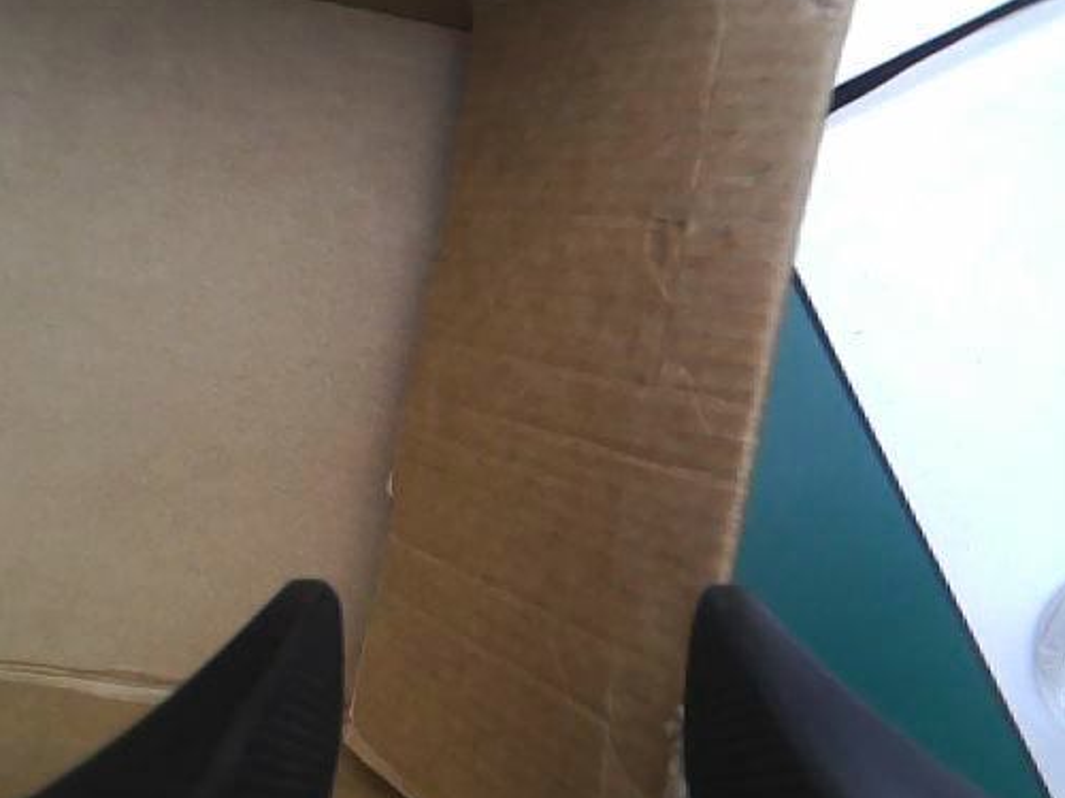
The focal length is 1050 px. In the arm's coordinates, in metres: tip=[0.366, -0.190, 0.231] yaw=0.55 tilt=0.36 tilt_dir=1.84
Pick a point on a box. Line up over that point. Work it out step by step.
Box: at (126, 305)
Spot straight below the gripper: (446, 491)
Offset right in the picture: about -0.082 m
Offset up in the picture: about 0.047 m
Picture right, in the arm's axes = (cos(yaw), sin(yaw)) = (cos(0.55), sin(0.55)) = (0.853, 0.523)
Picture up, in the arm's axes = (-sin(yaw), cos(yaw)) = (-0.523, 0.853)
Move = offset right * picture right + offset up * picture up = -0.082 * (0.853, 0.523) + 0.047 * (-0.523, 0.853) = (-0.095, -0.003) m
New position = tip + move = (0.366, -0.190) + (-0.095, -0.003) = (0.271, -0.193) m
Length of the move = sqrt((-0.095)^2 + (-0.003)^2) = 0.095 m
Lined up to begin with (within 0.02 m)? 0.095 >= 0.02, so no
